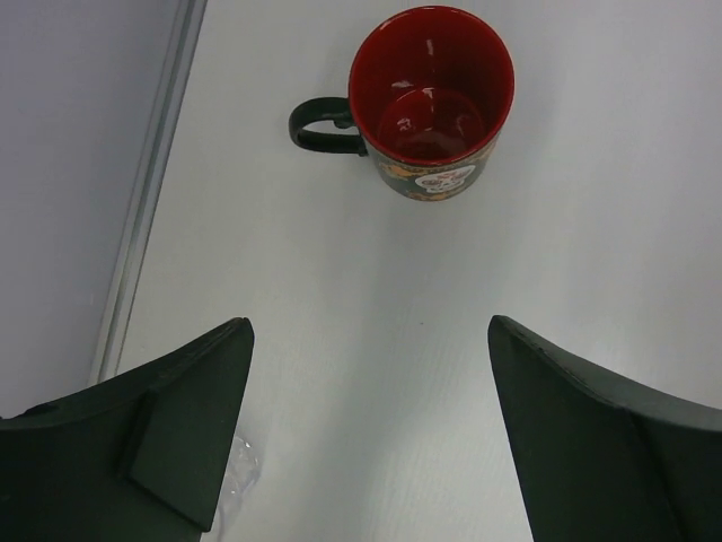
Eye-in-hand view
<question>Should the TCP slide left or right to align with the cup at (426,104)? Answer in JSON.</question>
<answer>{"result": "right"}</answer>
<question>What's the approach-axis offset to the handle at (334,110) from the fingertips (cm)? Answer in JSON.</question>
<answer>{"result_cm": 18.7}</answer>
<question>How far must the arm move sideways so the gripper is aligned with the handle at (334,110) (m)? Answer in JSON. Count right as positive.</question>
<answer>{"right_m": -0.024}</answer>
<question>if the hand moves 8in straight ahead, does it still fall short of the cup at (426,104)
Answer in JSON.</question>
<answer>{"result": true}</answer>
